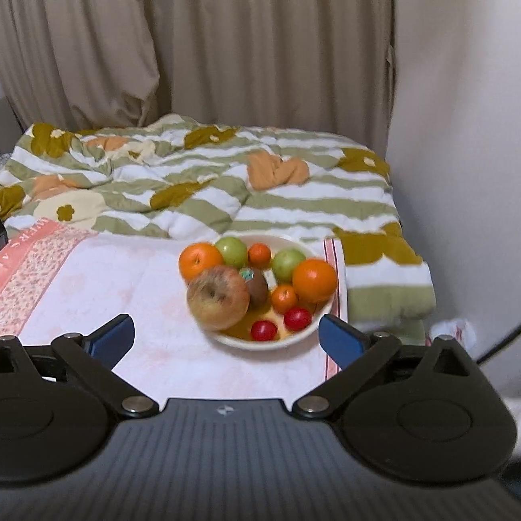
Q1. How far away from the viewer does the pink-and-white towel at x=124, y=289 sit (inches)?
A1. 17.6 in

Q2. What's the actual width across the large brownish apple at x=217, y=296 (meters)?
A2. 0.070 m

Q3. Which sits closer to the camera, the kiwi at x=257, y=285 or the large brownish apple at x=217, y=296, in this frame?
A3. the large brownish apple

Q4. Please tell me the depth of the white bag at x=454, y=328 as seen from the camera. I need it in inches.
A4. 23.0 in

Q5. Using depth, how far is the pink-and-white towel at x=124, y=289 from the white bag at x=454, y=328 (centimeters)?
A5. 77.7 cm

